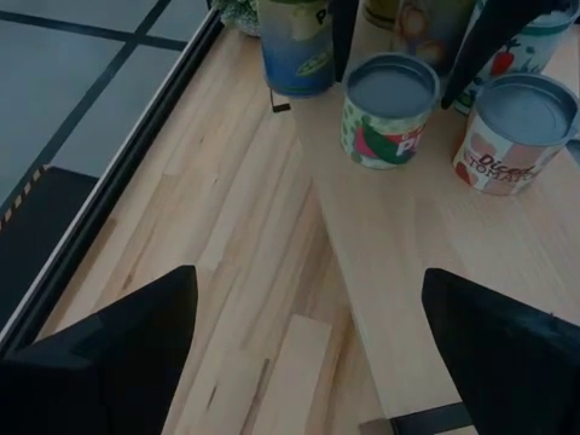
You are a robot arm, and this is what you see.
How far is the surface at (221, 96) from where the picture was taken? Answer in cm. 56.8 cm
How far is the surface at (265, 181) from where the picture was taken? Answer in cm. 48.7 cm
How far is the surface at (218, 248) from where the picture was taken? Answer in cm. 44.6 cm
